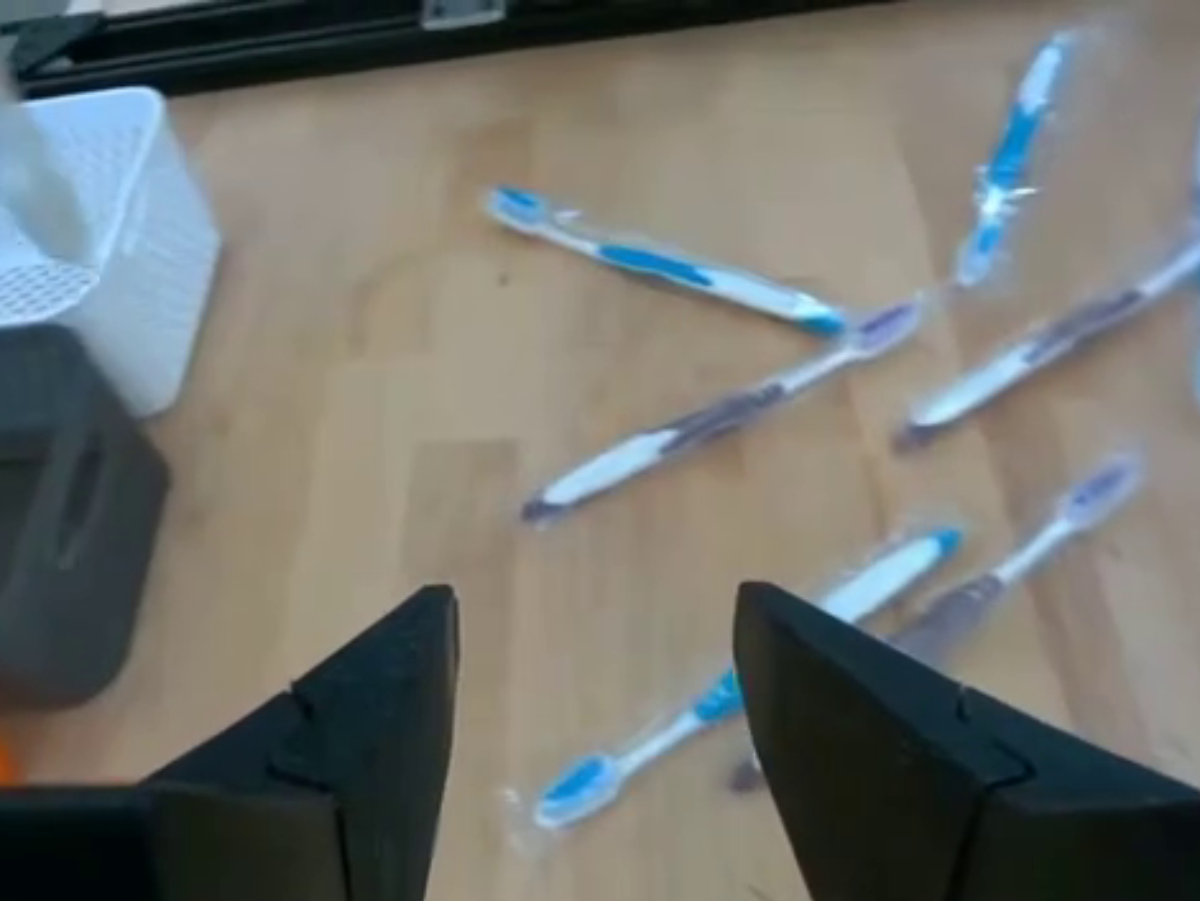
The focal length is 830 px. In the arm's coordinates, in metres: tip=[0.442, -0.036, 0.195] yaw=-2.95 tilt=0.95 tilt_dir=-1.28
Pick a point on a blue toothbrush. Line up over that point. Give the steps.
Blue toothbrush: at (585, 789)
Spot straight below the gripper: (633, 858)
Error right in the picture ≈ -0.013 m
Error up in the picture ≈ 0.020 m
Picture right, in the arm's axes = (cos(yaw), sin(yaw)) = (cos(-2.95), sin(-2.95)) = (-0.982, -0.190)
Picture up, in the arm's axes = (-sin(yaw), cos(yaw)) = (0.190, -0.982)
Move = error right × picture right + error up × picture up = -0.013 × (-0.982, -0.190) + 0.020 × (0.190, -0.982) = (0.017, -0.017) m
Target = tip + move = (0.442, -0.036) + (0.017, -0.017) = (0.459, -0.053) m
Distance to move = √(0.017² + (-0.017)²) = 0.024 m
Lined up before the move (within 0.02 m)? 0.024 ≥ 0.02, so no
